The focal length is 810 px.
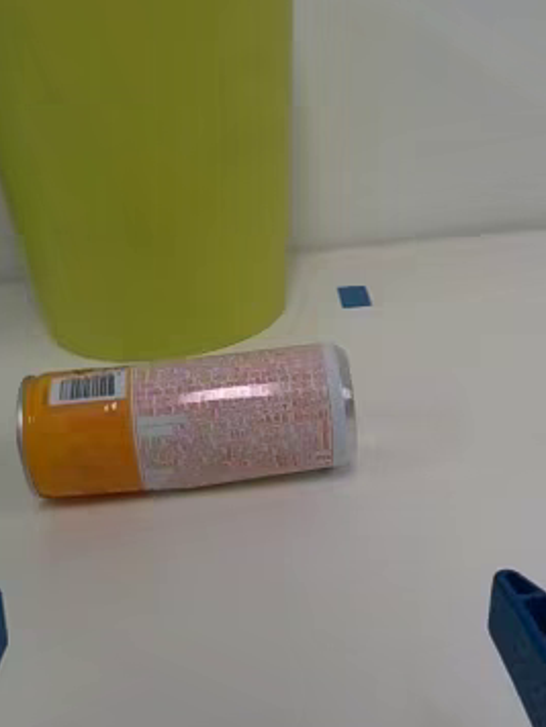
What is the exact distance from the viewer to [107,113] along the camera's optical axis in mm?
390

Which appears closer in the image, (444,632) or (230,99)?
(444,632)

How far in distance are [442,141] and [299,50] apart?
124 mm

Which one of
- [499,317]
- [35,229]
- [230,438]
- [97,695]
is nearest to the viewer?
[97,695]

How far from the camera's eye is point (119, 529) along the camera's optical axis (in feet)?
1.04

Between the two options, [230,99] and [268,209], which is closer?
[230,99]

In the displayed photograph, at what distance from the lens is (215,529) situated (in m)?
0.31

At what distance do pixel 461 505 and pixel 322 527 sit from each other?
56mm

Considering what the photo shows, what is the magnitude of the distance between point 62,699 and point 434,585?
0.417 feet

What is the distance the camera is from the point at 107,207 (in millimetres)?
416

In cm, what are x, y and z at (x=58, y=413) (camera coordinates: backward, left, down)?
(-31.3, 8.4, 2.0)

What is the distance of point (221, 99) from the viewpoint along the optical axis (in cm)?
40.3

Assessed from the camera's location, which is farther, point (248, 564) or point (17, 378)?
point (17, 378)

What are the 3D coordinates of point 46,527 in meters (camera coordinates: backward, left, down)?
(-0.320, 0.092, 0.066)

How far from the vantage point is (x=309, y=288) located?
54.2 cm

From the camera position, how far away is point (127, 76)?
1.250 ft

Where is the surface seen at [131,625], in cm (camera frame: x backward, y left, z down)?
(-26.8, 4.8, 8.8)

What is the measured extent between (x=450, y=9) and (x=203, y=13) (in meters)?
0.24

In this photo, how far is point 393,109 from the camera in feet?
1.89

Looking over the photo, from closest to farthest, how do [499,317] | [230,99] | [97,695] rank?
[97,695] < [230,99] < [499,317]

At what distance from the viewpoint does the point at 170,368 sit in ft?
1.07

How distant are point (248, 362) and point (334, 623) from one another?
0.11m

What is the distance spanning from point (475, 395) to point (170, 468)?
161 mm
